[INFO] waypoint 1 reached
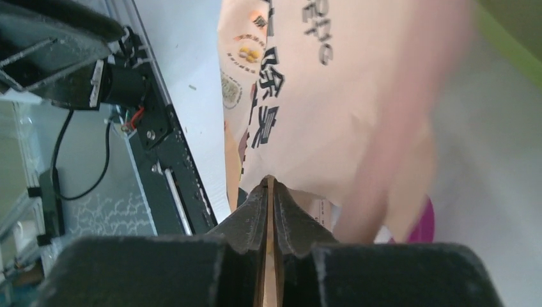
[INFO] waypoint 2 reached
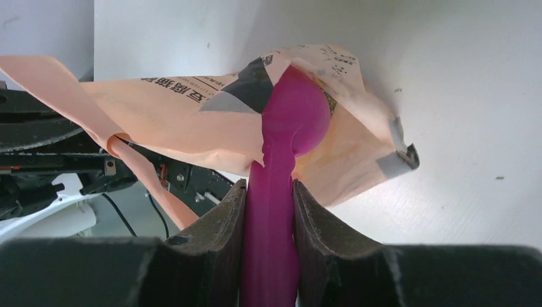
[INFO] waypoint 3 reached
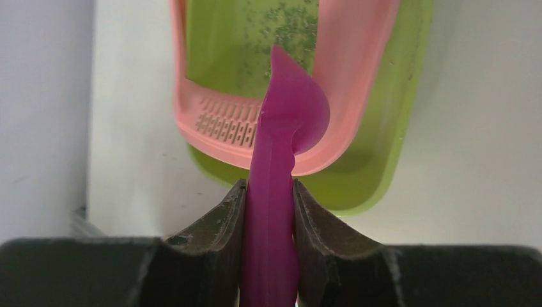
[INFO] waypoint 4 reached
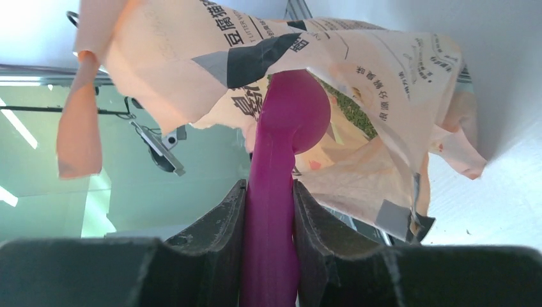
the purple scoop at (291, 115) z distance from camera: 15.6 centimetres.
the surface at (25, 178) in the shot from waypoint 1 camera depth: 74.4 centimetres.
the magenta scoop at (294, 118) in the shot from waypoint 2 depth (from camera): 15.7 centimetres.
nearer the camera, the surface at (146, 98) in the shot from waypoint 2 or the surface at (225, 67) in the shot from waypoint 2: The surface at (146, 98) in the shot from waypoint 2.
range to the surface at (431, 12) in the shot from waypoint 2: 27.9 centimetres.
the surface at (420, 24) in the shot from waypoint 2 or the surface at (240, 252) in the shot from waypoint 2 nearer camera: The surface at (240, 252) in the shot from waypoint 2.
